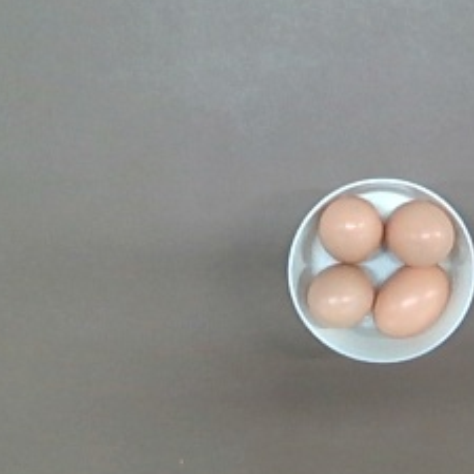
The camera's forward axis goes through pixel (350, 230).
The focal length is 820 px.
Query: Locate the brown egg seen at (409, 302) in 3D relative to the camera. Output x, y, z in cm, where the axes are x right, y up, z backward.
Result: (3.7, -4.5, -51.1)
